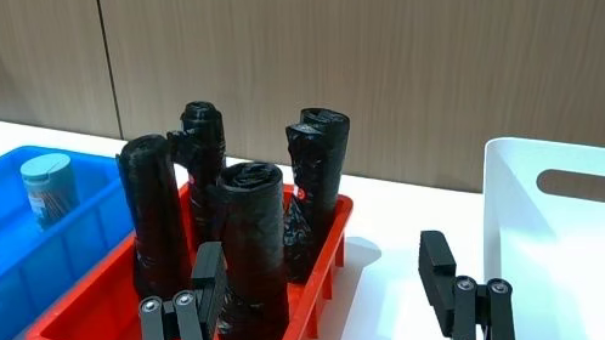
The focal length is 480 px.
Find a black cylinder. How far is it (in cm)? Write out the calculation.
Position in the image: (160, 265)
Edges: (132, 220), (180, 213)
Size in pixels = √((180 − 132)² + (220 − 213)²) = 49 px
Physical size ≈ 3.8 cm
Depth = focal length × physical size ÷ size in pixels = 480 × 3.8 ÷ 49 = 37.2 cm
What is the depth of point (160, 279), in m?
0.396
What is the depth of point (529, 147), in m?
0.488
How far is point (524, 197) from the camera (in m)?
0.509
